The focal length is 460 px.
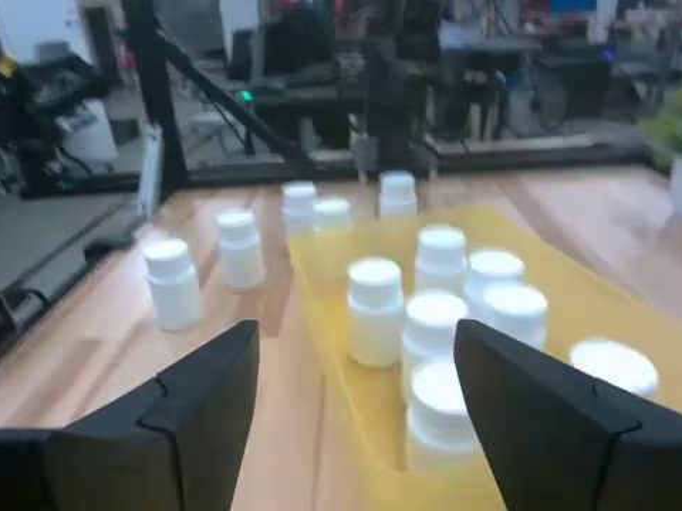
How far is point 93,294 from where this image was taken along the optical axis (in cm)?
45.9

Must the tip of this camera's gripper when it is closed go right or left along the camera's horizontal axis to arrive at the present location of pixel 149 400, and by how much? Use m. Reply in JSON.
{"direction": "left", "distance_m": 0.032}

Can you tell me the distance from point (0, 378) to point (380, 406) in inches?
11.72

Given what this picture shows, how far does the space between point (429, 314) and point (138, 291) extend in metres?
0.321

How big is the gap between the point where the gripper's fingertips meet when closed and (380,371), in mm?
234

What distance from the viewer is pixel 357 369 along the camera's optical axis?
0.336m

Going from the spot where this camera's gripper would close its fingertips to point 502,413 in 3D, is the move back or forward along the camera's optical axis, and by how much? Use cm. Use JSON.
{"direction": "back", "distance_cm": 2.4}

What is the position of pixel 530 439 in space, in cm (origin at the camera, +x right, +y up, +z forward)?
(3.1, -3.0, 7.6)

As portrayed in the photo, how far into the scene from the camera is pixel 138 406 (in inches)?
2.44

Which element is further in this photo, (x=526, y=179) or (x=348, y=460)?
(x=526, y=179)

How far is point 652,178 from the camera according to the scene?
0.663 m

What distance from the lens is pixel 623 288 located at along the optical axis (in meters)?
0.415

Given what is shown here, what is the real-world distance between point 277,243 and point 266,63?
153.3 centimetres

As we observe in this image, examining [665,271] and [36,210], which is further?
[36,210]

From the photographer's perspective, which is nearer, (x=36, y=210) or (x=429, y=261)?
(x=429, y=261)

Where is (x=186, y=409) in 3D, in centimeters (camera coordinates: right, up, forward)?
(-2.1, -2.1, 6.2)

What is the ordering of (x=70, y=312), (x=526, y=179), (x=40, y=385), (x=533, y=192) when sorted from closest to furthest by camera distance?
1. (x=40, y=385)
2. (x=70, y=312)
3. (x=533, y=192)
4. (x=526, y=179)

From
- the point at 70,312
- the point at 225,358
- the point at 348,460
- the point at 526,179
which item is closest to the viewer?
the point at 225,358

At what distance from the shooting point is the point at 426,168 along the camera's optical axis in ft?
2.384

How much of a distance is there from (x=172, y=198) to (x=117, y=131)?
3.651m

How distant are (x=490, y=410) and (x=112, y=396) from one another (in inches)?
12.29

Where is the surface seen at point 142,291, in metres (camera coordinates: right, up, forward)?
(-0.203, -0.037, 0.459)

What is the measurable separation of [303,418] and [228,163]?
599 mm

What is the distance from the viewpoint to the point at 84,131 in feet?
11.956

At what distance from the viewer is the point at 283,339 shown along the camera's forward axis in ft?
1.229

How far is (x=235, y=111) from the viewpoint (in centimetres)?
71.4

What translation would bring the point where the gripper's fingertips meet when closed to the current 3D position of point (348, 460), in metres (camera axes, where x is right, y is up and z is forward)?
(0.000, -0.101, 0.158)
